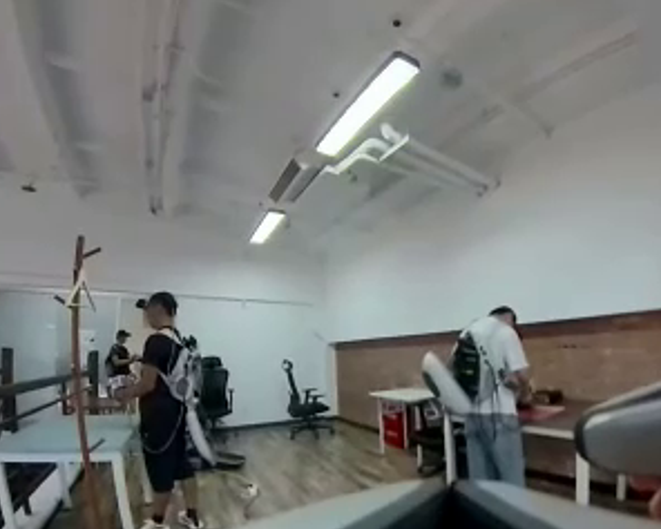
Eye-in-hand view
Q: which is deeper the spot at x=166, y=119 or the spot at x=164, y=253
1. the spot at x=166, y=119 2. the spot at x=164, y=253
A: 2
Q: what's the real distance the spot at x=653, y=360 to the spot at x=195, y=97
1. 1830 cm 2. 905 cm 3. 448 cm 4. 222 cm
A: 3
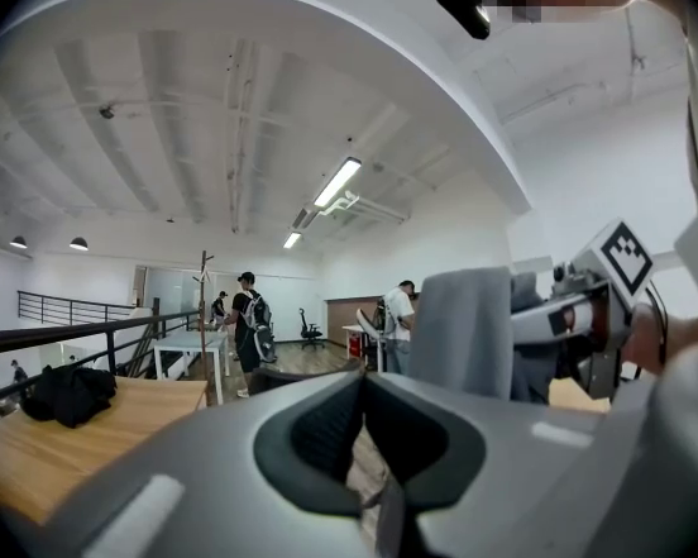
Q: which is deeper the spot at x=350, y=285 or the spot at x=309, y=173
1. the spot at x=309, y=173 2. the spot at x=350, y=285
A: 2
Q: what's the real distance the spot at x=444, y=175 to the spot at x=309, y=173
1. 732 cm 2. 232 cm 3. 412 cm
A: 2
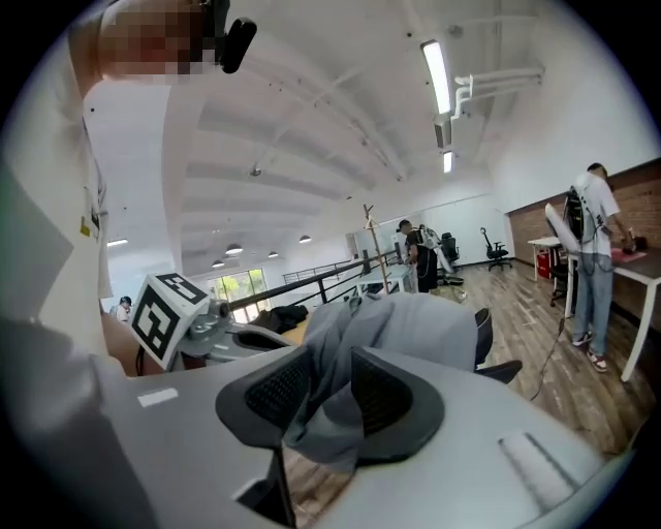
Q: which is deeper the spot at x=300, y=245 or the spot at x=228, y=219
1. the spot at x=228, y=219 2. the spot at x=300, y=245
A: 2
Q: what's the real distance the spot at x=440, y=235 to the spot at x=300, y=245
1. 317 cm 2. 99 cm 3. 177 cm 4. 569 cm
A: 4
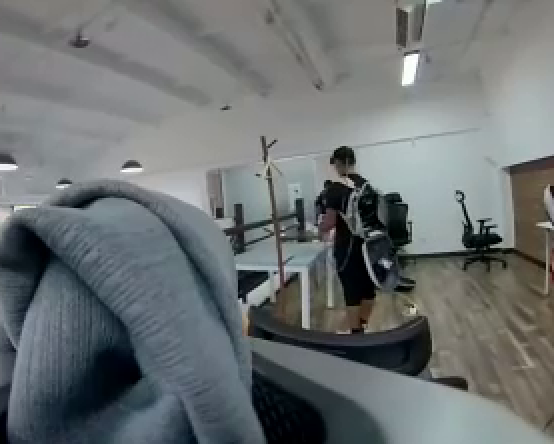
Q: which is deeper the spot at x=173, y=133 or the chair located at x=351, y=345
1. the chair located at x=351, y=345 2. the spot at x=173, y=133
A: 2
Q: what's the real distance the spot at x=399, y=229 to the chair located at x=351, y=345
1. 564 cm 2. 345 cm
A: 1
